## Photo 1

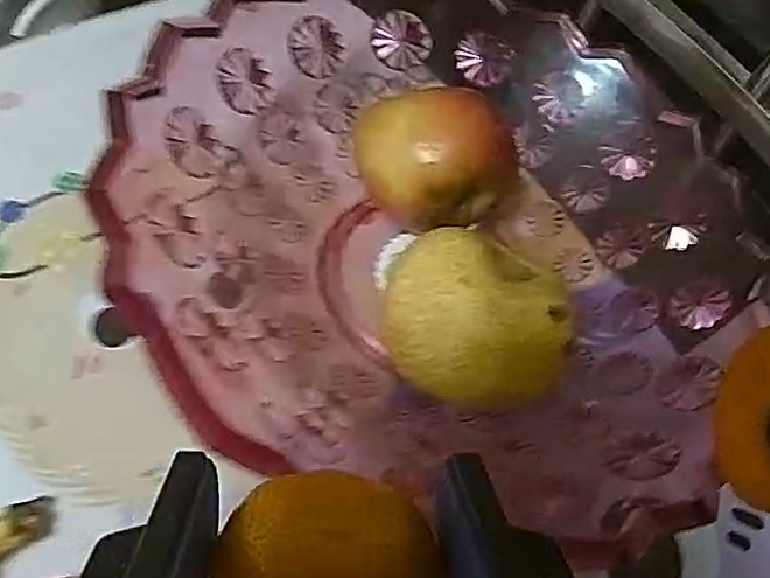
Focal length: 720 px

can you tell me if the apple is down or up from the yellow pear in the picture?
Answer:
Up.
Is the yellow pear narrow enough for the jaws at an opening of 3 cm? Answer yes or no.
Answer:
No.
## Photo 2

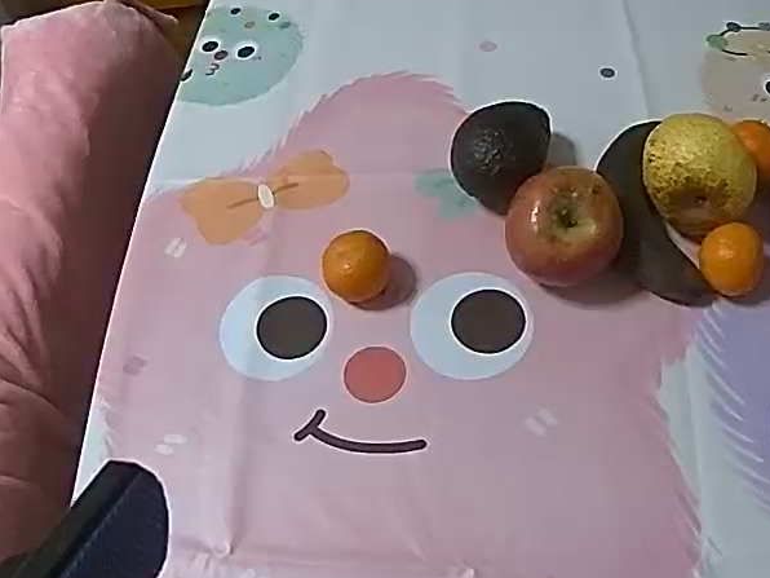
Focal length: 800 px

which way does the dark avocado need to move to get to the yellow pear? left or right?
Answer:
Right.
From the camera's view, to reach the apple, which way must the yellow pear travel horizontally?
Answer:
Left.
